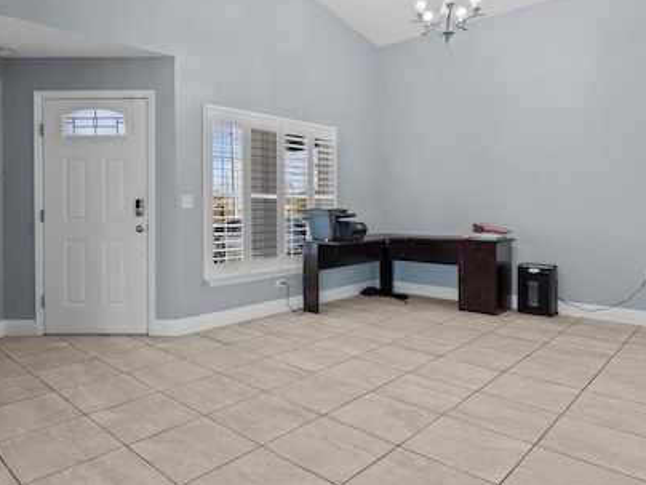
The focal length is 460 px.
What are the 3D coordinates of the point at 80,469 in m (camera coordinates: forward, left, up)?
(2.04, 1.09, -1.01)

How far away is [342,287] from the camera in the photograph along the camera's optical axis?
19.1 ft

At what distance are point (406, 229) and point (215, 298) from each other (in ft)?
9.32

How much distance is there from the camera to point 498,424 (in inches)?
103

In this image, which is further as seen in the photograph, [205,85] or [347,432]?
[205,85]

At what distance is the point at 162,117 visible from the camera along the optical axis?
12.8ft

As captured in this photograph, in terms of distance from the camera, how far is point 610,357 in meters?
3.79

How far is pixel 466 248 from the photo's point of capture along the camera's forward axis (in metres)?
5.15

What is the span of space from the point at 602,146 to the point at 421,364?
3001 mm

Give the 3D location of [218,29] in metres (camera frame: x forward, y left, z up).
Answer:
(4.15, 1.00, 2.03)

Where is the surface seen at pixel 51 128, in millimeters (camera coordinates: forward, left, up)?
(3805, 2416, 1010)

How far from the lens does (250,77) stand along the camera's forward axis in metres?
4.50

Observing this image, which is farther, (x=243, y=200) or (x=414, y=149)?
(x=414, y=149)

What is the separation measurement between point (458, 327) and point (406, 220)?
188 cm

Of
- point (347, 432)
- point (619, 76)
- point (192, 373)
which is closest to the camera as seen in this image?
point (347, 432)

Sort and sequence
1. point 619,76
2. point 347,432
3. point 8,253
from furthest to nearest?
point 619,76 → point 8,253 → point 347,432

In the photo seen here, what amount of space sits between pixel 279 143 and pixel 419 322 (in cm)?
233

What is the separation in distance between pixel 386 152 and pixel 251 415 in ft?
14.4

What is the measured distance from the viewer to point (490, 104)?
17.7 feet

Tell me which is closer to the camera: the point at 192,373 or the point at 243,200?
the point at 192,373

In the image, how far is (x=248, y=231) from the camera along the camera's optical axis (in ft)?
15.1

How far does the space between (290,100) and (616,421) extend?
3895 millimetres

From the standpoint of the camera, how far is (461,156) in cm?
564
